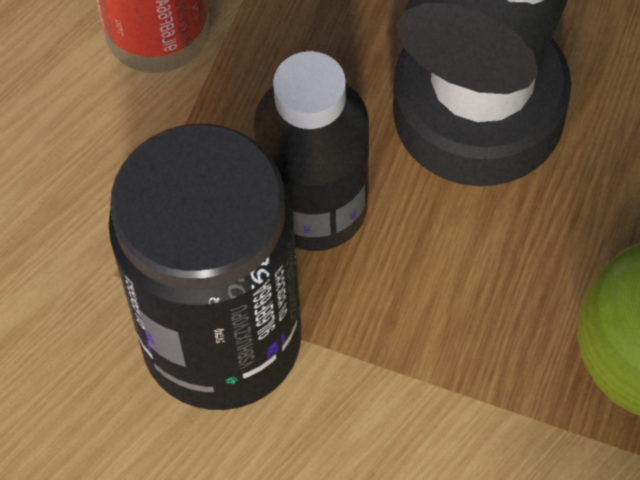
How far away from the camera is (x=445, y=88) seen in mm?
814

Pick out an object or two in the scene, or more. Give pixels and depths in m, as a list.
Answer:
- jar [208, 264]: 0.675 m

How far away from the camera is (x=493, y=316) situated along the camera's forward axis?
0.818m

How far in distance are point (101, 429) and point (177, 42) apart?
0.630ft

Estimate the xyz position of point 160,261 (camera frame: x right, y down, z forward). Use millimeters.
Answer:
(-60, 8, 676)

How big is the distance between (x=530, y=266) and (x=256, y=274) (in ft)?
0.602

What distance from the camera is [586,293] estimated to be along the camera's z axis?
0.774 m

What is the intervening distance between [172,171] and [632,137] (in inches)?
10.46

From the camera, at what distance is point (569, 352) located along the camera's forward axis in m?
0.809

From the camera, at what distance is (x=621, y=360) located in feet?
2.449

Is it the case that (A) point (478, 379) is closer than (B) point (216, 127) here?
No

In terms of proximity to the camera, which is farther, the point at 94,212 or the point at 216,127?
the point at 94,212

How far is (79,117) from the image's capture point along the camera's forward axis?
0.868m

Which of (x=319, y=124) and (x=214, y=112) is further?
(x=214, y=112)

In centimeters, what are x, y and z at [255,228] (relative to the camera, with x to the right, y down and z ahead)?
(-2.5, -0.4, 68.1)

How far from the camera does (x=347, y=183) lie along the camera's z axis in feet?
2.574

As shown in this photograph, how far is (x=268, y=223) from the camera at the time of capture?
68.2 cm

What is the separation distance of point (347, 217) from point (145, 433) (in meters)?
0.133
